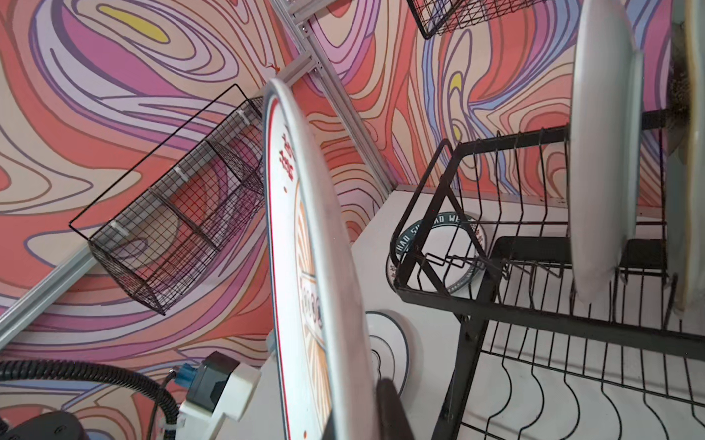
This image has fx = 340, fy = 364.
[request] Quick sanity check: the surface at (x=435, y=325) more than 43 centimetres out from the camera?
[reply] Yes.
